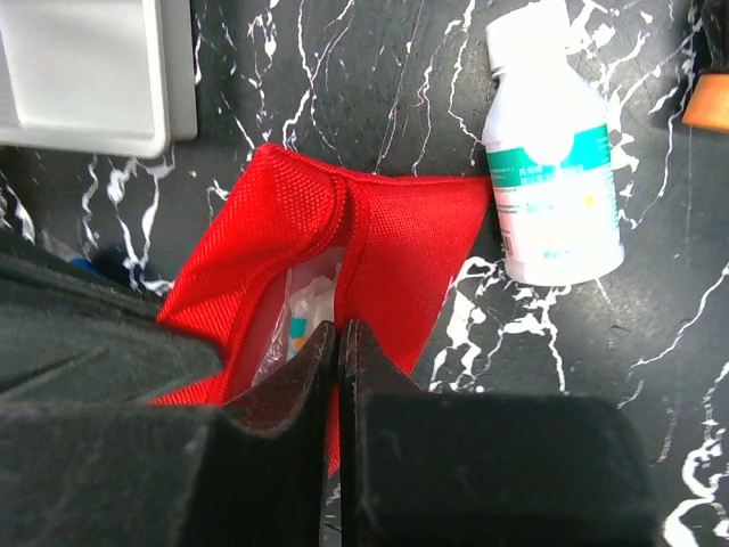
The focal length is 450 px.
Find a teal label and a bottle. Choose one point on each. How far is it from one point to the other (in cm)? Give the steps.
Teal label: at (513, 168), depth ≈ 16.4 cm
Bottle: at (545, 131), depth ≈ 15.7 cm
Offset across the image ≈ 1.4 cm
Depth offset = 16.4 - 15.7 = 0.7 cm
Distance = √(offset across the image² + depth offset²) = √(1.4² + 0.7²) = 1.6 cm
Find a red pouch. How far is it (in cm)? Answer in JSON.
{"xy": [406, 230], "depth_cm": 15.1}
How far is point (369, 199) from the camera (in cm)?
13.9
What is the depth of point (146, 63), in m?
0.237
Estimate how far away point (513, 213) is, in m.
0.170
